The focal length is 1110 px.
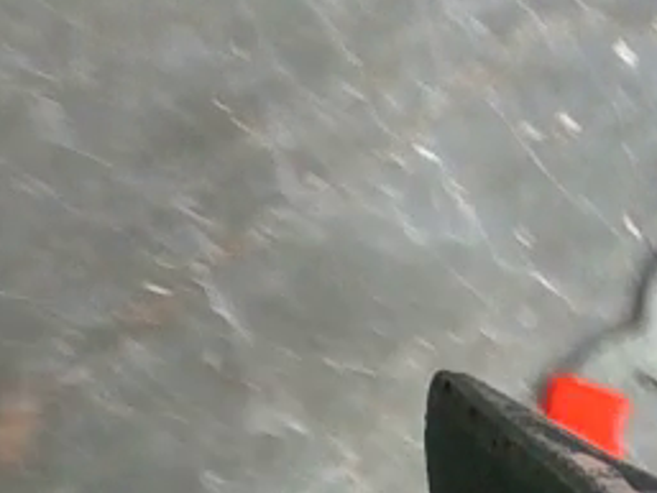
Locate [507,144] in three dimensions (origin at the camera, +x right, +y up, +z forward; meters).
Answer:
(0.045, 0.027, 0.306)

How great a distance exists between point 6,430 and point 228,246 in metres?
0.072

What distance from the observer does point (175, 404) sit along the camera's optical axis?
0.272m

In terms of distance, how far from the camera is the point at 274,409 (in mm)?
278

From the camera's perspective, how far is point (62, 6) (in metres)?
0.281

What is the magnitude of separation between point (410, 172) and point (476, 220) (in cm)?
2.1

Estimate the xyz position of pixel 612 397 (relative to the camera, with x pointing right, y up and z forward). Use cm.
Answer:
(7.0, -3.9, 29.9)

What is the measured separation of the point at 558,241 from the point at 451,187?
0.031 metres

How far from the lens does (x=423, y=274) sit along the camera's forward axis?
294 mm

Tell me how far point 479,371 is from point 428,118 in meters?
0.067

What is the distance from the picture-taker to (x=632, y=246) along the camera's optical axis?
31.0cm

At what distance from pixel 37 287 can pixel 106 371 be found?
0.089 ft

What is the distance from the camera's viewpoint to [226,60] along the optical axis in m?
0.290

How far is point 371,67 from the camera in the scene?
30.0 centimetres

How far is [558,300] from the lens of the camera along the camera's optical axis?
0.302 metres

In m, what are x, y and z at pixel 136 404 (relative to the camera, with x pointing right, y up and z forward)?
(-0.048, -0.039, 0.269)

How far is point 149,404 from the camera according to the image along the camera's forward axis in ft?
0.886
